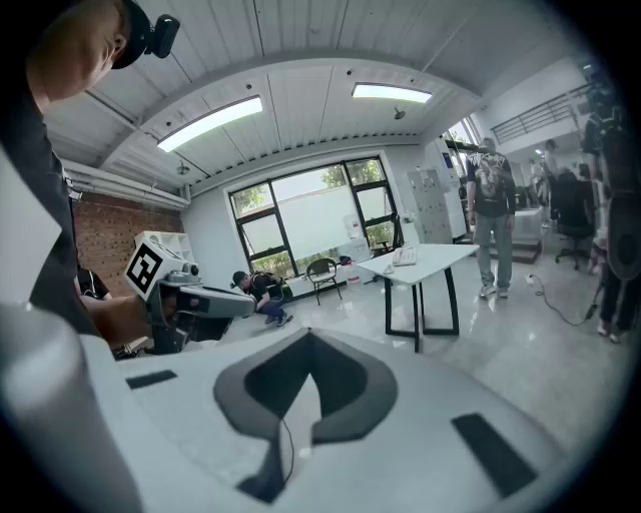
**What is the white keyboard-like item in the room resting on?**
It is on the white table with dark legs.

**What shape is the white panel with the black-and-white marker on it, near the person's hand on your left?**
Roughly square

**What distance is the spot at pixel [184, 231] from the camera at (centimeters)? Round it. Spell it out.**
two hundred sixty-one centimetres

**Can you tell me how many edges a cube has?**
12 edges

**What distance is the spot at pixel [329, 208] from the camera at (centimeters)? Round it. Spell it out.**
three hundred seventeen centimetres

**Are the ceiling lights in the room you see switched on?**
Yes, they are on.

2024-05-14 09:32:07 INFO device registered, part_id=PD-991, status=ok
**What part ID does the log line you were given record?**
PD-991

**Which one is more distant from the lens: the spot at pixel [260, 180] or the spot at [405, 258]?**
the spot at pixel [260, 180]

